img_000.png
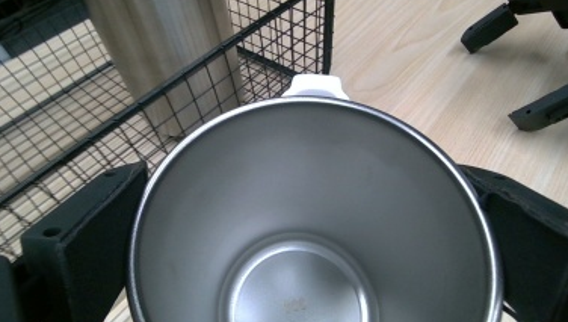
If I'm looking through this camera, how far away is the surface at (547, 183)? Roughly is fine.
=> It's 223 millimeters away.
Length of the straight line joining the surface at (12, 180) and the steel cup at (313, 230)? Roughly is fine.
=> Roughly 271 millimeters.
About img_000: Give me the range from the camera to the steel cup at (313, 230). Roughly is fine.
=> 107 millimeters, roughly.
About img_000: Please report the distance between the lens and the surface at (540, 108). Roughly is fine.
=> 227 millimeters or so.
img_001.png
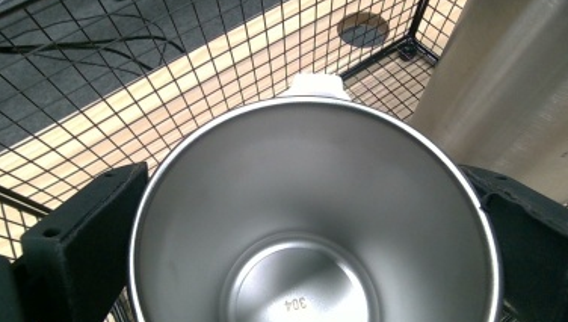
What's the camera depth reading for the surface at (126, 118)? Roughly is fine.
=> About 288 millimeters from the camera.
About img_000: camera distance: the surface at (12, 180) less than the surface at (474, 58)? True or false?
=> True.
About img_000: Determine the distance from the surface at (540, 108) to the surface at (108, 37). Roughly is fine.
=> About 286 millimeters.
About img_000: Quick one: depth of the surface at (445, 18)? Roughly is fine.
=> Somewhere near 346 millimeters.
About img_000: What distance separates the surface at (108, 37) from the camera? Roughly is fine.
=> It's about 198 millimeters away.
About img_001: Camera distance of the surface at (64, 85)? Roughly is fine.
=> Somewhere near 1068 millimeters.
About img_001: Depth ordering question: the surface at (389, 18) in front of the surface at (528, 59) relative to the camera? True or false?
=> False.
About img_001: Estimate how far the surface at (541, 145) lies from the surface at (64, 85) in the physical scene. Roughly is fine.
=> It comes to 1285 millimeters.
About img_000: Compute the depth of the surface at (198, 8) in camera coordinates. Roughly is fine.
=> I'd say 192 millimeters.
